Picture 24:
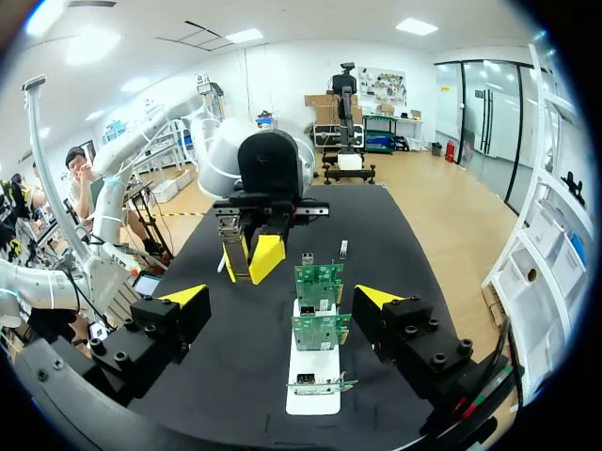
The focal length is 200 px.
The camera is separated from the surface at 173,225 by 2.023 m.
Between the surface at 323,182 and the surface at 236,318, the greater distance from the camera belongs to the surface at 323,182.
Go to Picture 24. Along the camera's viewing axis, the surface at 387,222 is 0.544 m out.
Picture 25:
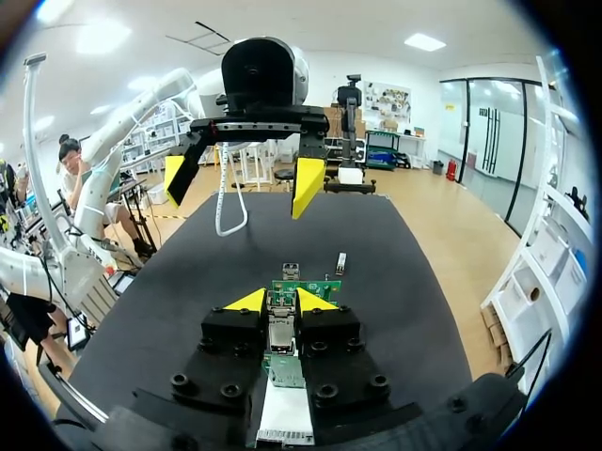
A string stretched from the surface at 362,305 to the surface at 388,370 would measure 0.127 m.
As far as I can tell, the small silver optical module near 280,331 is 0.100 m from the camera.
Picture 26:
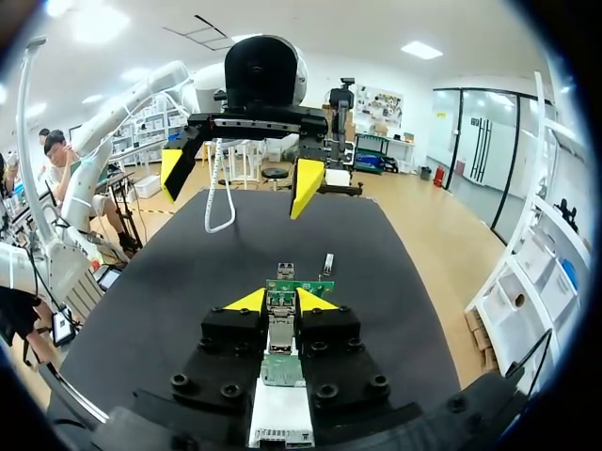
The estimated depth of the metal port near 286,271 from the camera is 0.169 m.
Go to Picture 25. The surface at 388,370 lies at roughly 0.190 m from the camera.
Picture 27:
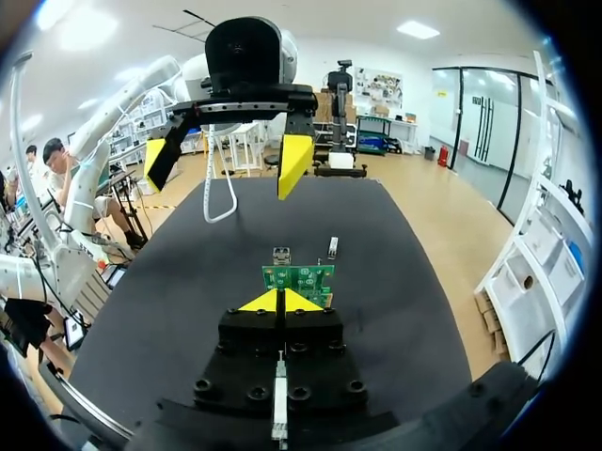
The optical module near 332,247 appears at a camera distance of 0.389 m.
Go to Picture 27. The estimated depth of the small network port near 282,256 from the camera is 0.173 m.
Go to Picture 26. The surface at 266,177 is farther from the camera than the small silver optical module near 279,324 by 2.063 m.
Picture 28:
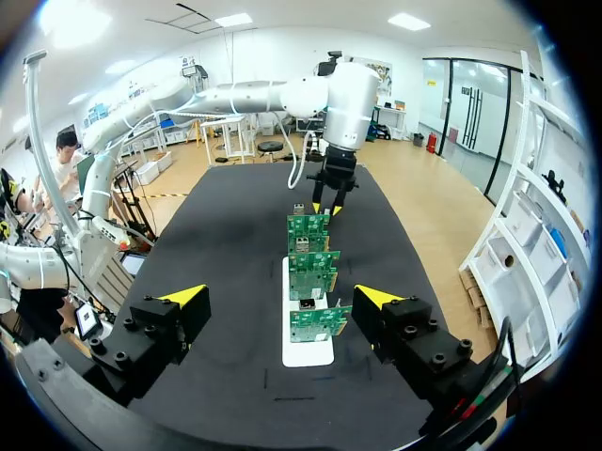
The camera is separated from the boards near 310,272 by 0.261 m.
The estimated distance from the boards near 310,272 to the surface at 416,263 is 0.285 m.
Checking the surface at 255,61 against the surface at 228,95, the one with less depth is the surface at 228,95.
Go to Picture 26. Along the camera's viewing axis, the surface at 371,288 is 0.341 m out.
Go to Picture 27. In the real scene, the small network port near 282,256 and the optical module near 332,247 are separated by 0.236 m, point to point.
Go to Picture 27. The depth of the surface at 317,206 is 0.532 m.
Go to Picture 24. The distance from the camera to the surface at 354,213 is 0.600 m.
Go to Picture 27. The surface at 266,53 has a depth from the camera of 0.125 m.
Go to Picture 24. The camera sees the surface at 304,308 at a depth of 0.197 m.
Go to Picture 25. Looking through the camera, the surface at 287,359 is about 0.116 m away.
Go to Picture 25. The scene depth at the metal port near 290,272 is 0.171 m.
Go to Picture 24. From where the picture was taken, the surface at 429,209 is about 1.746 m away.
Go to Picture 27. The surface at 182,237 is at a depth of 0.449 m.
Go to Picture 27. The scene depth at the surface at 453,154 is 2.873 m.
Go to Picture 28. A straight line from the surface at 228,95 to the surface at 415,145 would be 4.422 m long.
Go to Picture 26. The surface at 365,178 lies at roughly 3.213 m from the camera.
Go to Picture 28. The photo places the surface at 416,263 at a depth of 0.377 m.
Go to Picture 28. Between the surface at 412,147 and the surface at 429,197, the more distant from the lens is the surface at 412,147.
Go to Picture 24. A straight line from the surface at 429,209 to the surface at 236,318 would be 2.165 m long.
